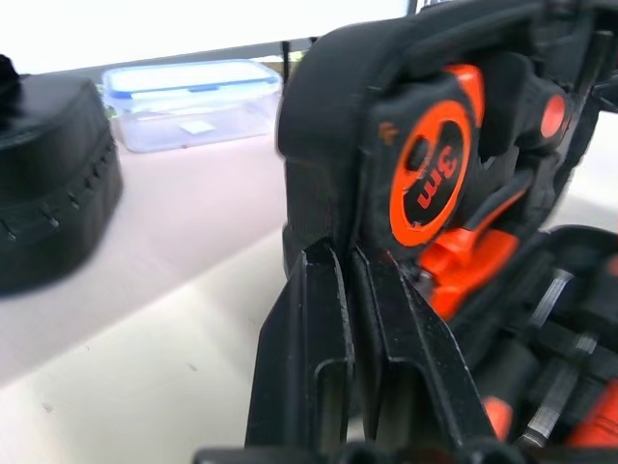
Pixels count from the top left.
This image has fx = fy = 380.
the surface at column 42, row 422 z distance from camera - 16.7 cm
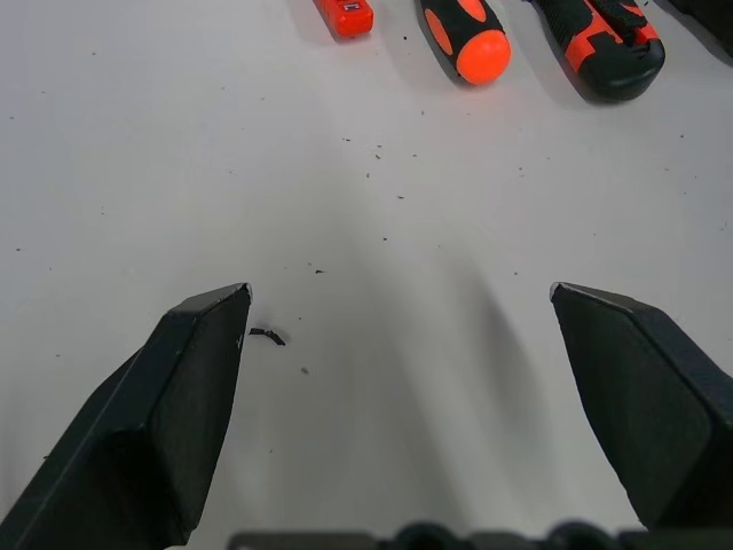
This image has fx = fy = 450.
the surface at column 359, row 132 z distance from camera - 16.9 cm
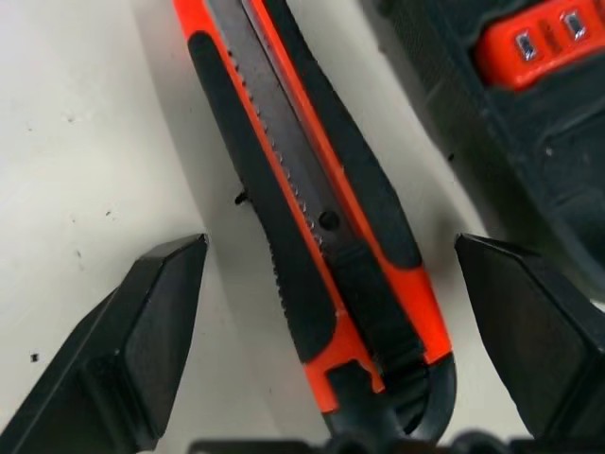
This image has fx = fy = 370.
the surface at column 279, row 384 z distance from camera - 9.5 cm
